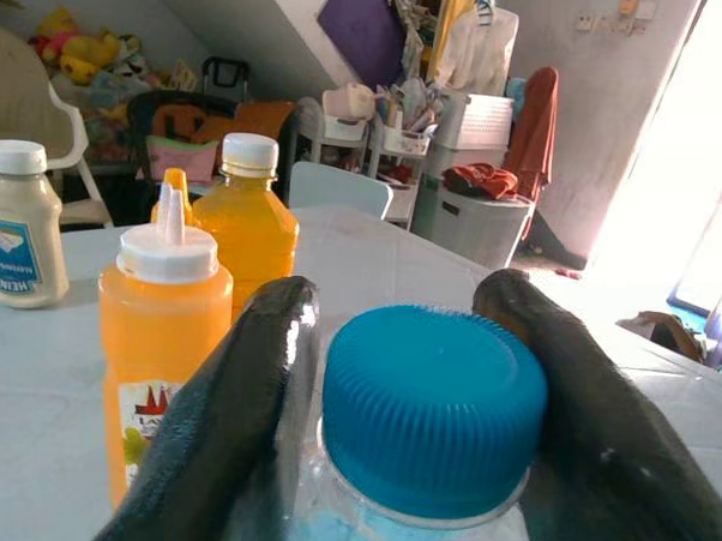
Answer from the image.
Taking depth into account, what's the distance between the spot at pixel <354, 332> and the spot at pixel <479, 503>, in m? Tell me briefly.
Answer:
The spot at pixel <354, 332> and the spot at pixel <479, 503> are 0.028 m apart.
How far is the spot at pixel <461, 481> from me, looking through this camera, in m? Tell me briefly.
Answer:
The z-distance from the camera to the spot at pixel <461, 481> is 0.061 m.
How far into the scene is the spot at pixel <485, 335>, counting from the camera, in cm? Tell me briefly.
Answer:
The camera is separated from the spot at pixel <485, 335> by 7.3 cm.
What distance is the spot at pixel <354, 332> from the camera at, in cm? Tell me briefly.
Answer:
The spot at pixel <354, 332> sits 7.4 cm from the camera.
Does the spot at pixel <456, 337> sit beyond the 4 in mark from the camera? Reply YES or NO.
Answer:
NO.
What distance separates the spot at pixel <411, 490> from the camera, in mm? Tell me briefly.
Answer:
In camera coordinates, the spot at pixel <411, 490> has a depth of 62 mm.
